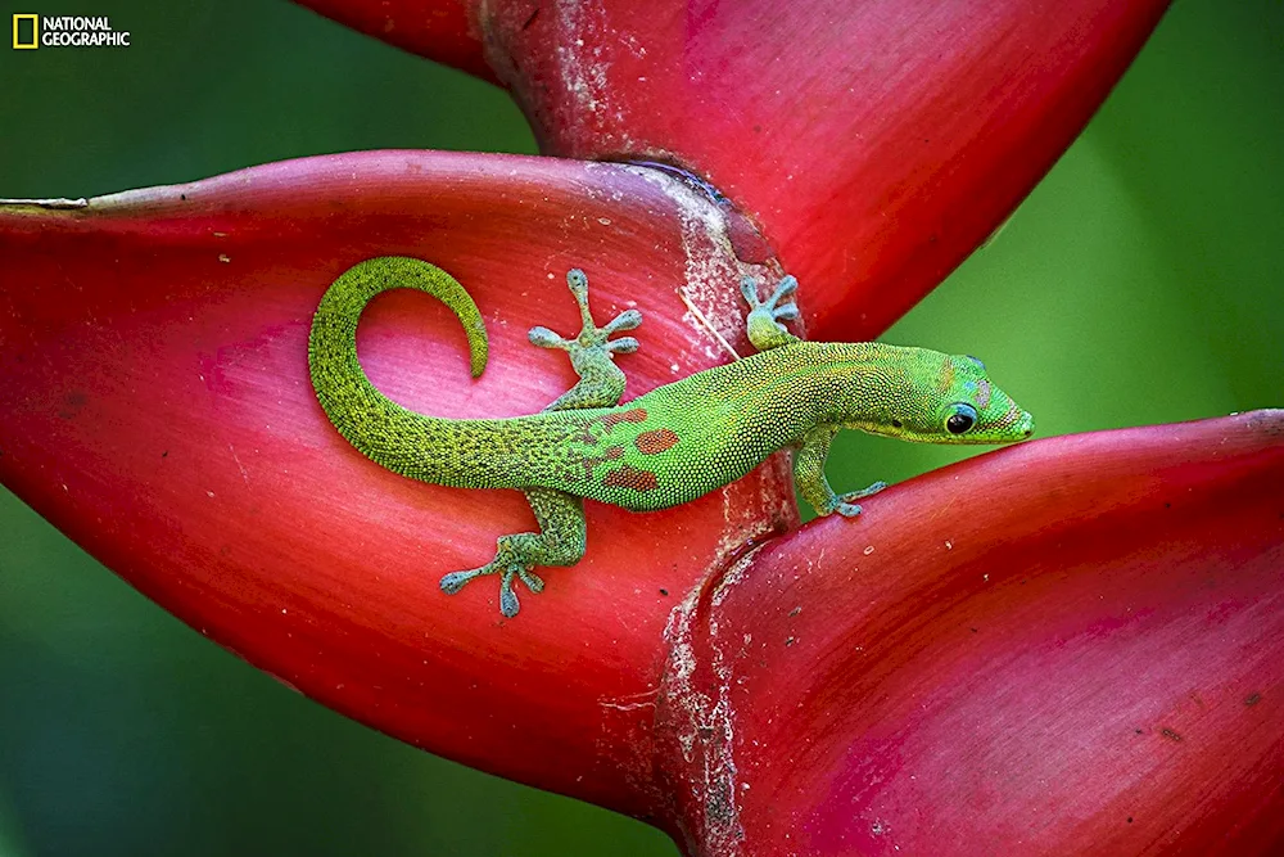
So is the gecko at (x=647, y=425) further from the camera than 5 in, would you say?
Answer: yes
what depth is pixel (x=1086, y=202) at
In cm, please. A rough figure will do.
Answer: 21 cm
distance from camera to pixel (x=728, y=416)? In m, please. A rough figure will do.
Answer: 0.19 m
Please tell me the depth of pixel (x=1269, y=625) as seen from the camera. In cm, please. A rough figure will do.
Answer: 15 cm
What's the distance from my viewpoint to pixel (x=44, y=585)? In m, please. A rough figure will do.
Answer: 0.21 m
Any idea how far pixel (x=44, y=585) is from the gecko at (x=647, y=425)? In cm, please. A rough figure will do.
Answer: 8 cm
